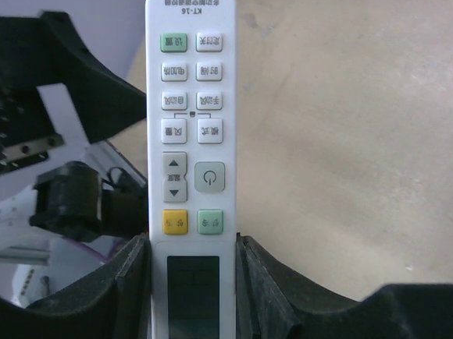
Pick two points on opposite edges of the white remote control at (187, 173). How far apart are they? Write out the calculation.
True span ~ 3.4 cm
Edges: (148, 173), (236, 173)
Span in pixels = 236 - 148 = 88 px
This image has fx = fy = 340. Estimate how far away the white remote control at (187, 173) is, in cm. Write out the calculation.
Distance = focal length * true span / span in pixels = 340 * 3.4 / 88 = 13.1 cm
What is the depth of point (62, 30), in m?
0.24
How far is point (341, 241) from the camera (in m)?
0.28
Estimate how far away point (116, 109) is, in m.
0.22
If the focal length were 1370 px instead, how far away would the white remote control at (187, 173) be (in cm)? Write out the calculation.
Distance = focal length * true span / span in pixels = 1370 * 3.4 / 88 = 52.9 cm
